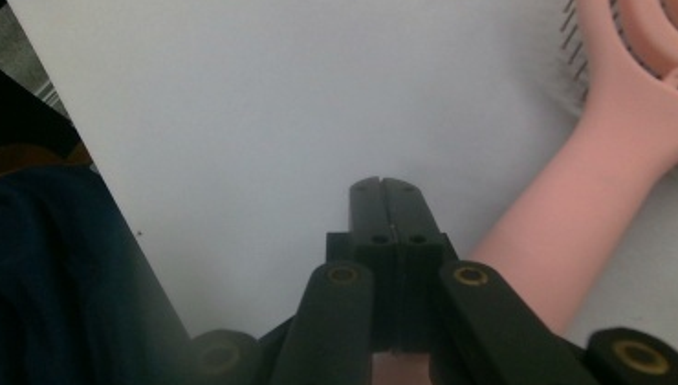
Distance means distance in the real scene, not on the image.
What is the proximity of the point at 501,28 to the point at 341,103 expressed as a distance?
2.24 inches

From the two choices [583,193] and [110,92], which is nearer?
[583,193]

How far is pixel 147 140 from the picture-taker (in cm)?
15.6

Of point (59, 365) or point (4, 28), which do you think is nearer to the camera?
point (59, 365)

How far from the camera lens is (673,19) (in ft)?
0.286

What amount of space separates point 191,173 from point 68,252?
12.8 cm

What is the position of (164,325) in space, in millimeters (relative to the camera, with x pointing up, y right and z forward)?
(-66, -87, 200)

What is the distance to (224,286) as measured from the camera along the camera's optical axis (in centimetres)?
13.3

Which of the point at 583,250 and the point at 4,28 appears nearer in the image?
the point at 583,250

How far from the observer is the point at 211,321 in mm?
131

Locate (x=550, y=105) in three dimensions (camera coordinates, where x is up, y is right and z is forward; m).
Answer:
(0.026, 0.063, 0.116)

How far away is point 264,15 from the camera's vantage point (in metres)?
0.155

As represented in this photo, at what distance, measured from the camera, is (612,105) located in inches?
3.51

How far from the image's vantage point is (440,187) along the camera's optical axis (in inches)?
4.71

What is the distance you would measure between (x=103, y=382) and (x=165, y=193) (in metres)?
0.109

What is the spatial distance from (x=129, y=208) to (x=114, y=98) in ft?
0.166

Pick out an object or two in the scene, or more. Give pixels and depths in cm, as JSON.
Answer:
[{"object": "brush handle", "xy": [589, 195], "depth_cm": 8.8}]

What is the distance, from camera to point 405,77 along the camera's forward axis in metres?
0.131
